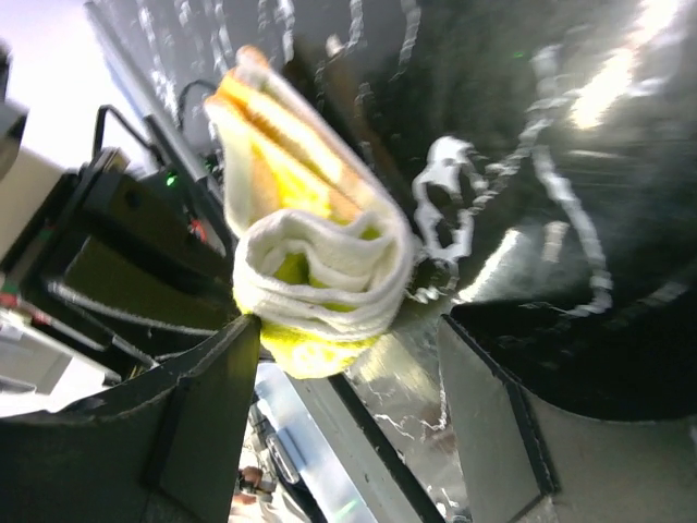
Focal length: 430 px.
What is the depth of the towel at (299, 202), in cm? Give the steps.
Actual size: about 5.2 cm
Endpoints: (235, 253), (357, 158)
Size in pixels = sqrt((357 - 235)^2 + (253 - 158)^2) = 155 px
Distance from the camera = focal length * actual size / size in pixels = 430 * 5.2 / 155 = 14.4 cm
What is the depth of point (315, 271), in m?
0.140
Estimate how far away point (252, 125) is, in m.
0.160
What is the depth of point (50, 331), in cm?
17.2
